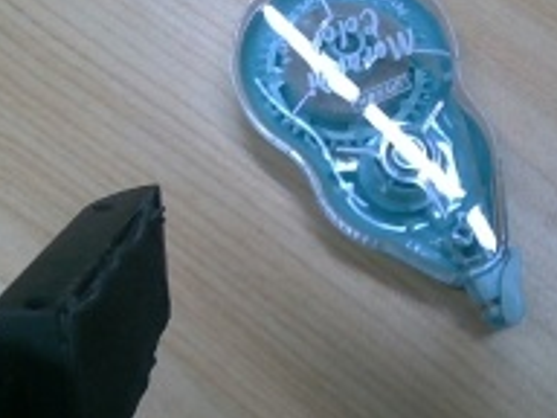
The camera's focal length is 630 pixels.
Operator: How far is the point at 300,245 from me, looking through this camera, in cm? Reply in plain English.
Robot: The photo places the point at 300,245 at a depth of 14.0 centimetres.
Operator: How far is the point at 230,384 from me, looking through this camera, in cm? Reply in plain English.
Robot: The photo places the point at 230,384 at a depth of 13.2 centimetres.
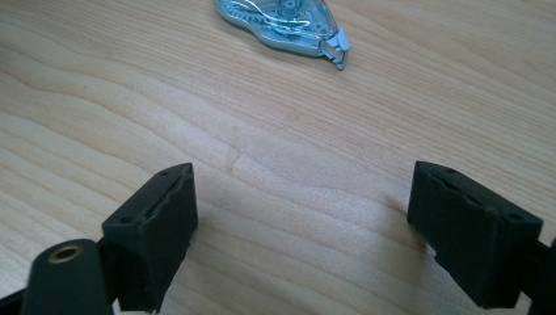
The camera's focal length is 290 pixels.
Operator: How far is the point at 459,243 from me, looking through this camera, in cm? Reply in plain English.
Robot: The photo places the point at 459,243 at a depth of 6.8 centimetres.
Operator: How far is the point at 439,281 from me, looking through this camera, in cm? Reply in plain English.
Robot: The photo places the point at 439,281 at a depth of 9.3 centimetres.
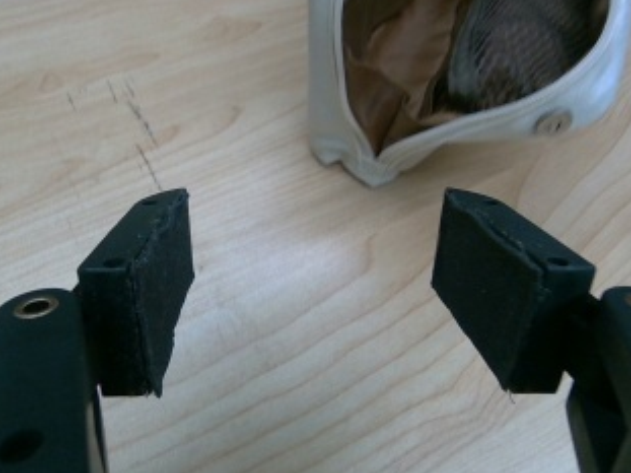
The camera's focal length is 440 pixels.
Operator: How far is the point at 354,35 from me, looking through this camera, in cm? Reply in plain English.
Robot: The photo places the point at 354,35 at a depth of 16.2 centimetres.
Operator: How far is the point at 240,268 from me, looking through this camera, in cm? Reply in plain English.
Robot: The photo places the point at 240,268 at a depth of 17.4 centimetres.
